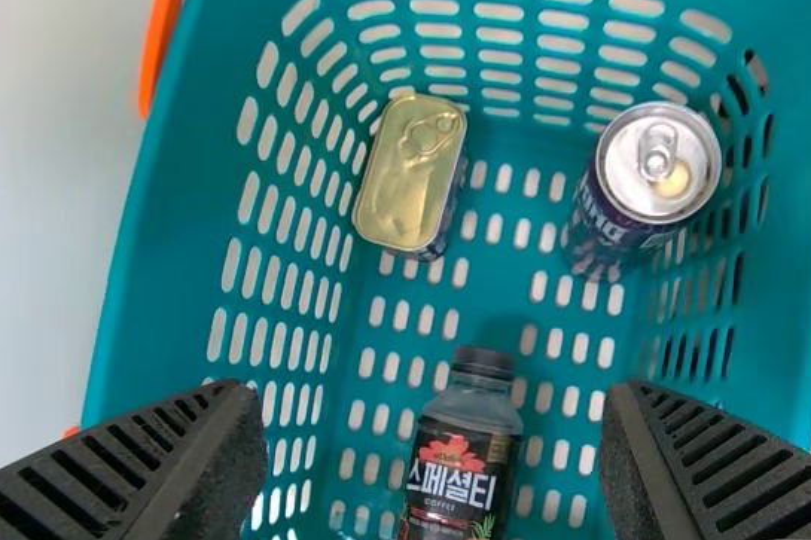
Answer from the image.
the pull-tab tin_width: 5.9 cm
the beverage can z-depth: 25.4 cm
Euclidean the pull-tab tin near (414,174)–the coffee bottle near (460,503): 20.3 cm
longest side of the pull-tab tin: 10.2 cm
